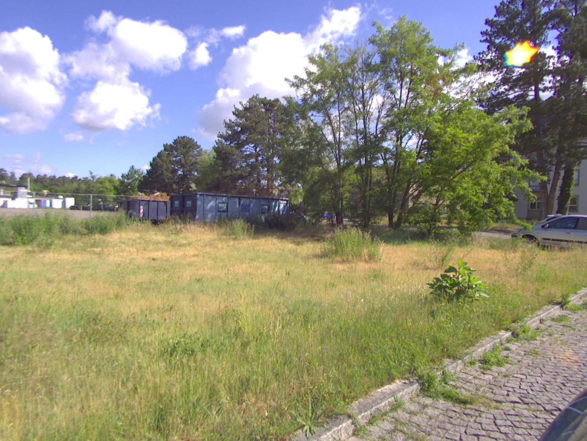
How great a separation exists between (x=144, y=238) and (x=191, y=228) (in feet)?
8.94

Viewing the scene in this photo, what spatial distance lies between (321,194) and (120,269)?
47.5ft

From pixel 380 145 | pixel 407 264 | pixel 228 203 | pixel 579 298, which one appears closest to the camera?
pixel 579 298

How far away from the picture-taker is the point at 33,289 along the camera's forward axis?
6.31 metres

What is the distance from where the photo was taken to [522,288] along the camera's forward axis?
24.1 feet

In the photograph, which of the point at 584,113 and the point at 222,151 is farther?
the point at 222,151

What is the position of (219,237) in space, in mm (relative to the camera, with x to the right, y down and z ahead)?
(-2990, 657, 15458)

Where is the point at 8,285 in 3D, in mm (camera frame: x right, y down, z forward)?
(-4791, 1049, 6242)

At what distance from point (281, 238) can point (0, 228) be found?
9.82m

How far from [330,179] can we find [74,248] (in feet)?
36.7

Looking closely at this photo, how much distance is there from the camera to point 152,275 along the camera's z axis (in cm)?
795

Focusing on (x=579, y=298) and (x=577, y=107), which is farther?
(x=577, y=107)

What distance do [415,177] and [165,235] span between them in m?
10.8

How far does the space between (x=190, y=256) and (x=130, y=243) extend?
324 cm

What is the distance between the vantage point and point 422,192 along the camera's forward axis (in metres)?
17.9

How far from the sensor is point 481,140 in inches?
596

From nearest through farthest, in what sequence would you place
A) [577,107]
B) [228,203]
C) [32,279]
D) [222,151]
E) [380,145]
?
[32,279] → [380,145] → [228,203] → [577,107] → [222,151]

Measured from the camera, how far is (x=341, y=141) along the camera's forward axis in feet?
80.4

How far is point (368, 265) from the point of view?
10.3 m

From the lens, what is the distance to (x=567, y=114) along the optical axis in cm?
2996

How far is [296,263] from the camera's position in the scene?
10.4m

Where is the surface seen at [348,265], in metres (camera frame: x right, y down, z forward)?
(1.38, 1.10, 10.08)

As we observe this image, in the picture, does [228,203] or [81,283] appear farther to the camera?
[228,203]
